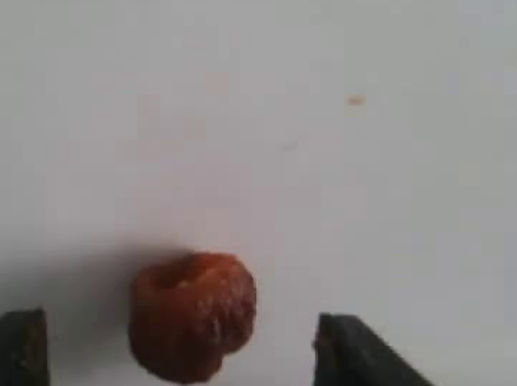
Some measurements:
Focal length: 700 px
**Is the breadth of the small wrinkled reddish-brown date smaller than 0.9cm?**
No.

**What is the distance between the camera and the small wrinkled reddish-brown date in cm? Digits only.**
11.9

